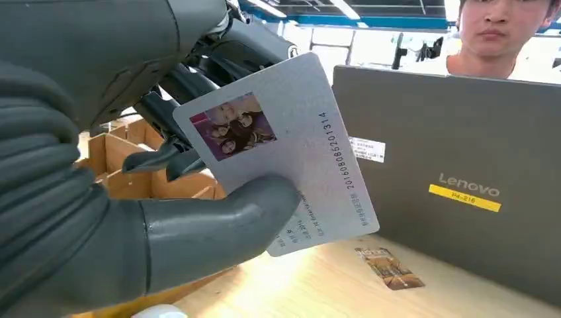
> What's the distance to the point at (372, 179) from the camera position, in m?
0.391
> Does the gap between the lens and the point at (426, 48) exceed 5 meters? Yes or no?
no
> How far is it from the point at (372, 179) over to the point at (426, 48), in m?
1.889
